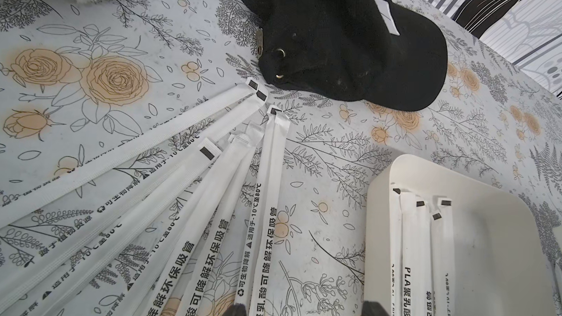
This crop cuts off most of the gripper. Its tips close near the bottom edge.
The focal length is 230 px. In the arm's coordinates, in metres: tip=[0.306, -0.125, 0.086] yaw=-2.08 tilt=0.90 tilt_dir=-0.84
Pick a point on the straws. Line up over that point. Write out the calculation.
Straws: at (263, 205)
Where the gripper would land: (259, 298)
Offset right in the image: about -0.001 m
Offset up in the image: about 0.060 m
Image right, in the arm's axes = (cos(yaw), sin(yaw)) = (cos(-2.08), sin(-2.08)) = (-0.487, -0.873)
Image up, in the arm's axes = (-sin(yaw), cos(yaw)) = (0.873, -0.487)
Move = offset right * image right + offset up * image up = -0.001 * (-0.487, -0.873) + 0.060 * (0.873, -0.487) = (0.053, -0.028) m
New position = tip + move = (0.306, -0.125) + (0.053, -0.028) = (0.359, -0.153) m
Length of the move = sqrt(0.053^2 + (-0.028)^2) = 0.060 m
Lined up before the move (within 0.02 m)? 0.060 >= 0.02, so no
